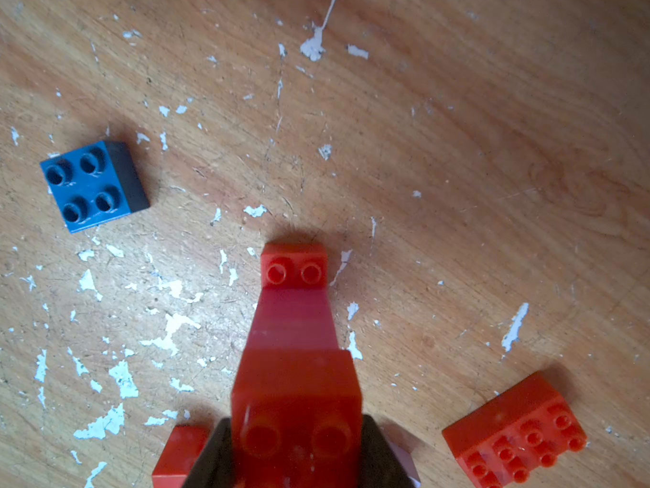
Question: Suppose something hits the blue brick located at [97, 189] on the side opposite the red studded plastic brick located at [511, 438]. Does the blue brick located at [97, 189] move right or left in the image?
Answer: right

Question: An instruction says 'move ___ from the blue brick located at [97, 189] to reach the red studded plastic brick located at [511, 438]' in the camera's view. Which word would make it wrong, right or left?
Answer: left

